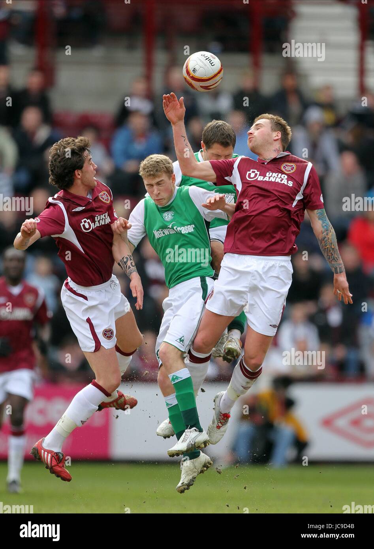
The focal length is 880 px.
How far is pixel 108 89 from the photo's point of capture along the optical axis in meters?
17.9

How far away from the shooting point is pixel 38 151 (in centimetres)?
1530

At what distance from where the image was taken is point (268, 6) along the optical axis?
17984 millimetres

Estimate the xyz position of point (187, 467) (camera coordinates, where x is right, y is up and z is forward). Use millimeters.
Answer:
(7, -1778, 8055)

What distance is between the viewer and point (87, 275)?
8438 mm

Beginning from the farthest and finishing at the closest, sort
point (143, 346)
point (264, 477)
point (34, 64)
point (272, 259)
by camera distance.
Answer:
point (34, 64), point (264, 477), point (143, 346), point (272, 259)

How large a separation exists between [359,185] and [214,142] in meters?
7.51

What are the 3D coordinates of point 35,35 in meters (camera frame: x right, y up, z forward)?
(-3.08, 4.86, 17.81)

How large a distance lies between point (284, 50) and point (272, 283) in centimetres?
1058

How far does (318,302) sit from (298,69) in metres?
6.61

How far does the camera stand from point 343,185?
15586mm

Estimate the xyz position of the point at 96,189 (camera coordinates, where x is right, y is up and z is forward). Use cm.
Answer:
(-87, 82, 851)

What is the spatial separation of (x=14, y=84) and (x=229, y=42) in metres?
4.47

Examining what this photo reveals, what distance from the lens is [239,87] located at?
52.7 feet

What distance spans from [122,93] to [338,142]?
14.9 feet

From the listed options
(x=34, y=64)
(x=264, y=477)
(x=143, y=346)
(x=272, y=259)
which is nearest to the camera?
(x=272, y=259)

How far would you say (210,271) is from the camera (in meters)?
8.73

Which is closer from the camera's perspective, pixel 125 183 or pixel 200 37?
pixel 125 183

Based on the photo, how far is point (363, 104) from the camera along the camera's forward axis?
1719 centimetres

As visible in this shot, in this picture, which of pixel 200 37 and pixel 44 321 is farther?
pixel 200 37

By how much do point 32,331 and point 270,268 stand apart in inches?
198

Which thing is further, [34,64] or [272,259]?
[34,64]

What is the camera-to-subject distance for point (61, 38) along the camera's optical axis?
17984 millimetres
